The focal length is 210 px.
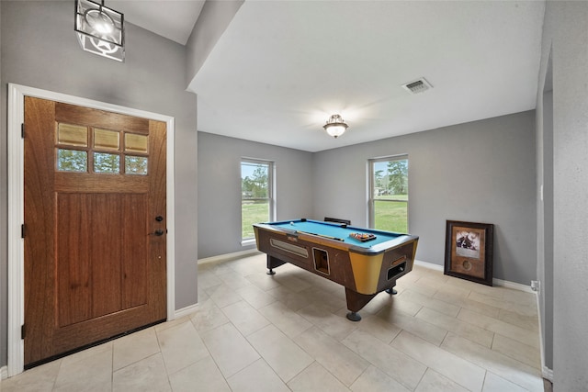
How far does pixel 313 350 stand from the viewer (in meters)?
1.79

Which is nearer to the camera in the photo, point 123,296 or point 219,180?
point 123,296

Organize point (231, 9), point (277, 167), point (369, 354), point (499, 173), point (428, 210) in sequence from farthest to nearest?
point (277, 167)
point (428, 210)
point (499, 173)
point (369, 354)
point (231, 9)

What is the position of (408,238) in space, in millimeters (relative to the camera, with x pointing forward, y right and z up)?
(2480, 1348, -498)

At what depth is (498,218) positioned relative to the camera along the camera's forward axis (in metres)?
3.07

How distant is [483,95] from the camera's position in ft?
7.89

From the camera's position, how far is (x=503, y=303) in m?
2.52

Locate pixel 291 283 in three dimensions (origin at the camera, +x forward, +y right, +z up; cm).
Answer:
(311, -3, -129)

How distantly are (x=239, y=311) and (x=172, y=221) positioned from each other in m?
1.25

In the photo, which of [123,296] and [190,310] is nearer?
[123,296]

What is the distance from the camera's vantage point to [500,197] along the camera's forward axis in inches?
120

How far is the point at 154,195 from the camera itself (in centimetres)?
214

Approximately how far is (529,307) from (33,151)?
508 centimetres

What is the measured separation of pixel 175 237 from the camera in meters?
2.27

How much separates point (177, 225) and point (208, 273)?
1.58 m

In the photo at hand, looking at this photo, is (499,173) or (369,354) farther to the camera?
(499,173)

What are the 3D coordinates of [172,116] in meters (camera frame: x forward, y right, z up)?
(2.24, -1.30, 0.85)

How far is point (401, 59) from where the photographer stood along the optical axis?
178cm

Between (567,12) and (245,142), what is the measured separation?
14.1 feet

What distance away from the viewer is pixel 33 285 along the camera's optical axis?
1.63 m

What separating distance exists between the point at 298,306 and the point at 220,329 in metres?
0.88

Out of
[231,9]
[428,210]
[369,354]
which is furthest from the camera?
[428,210]

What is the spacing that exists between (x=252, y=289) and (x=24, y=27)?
3225 millimetres
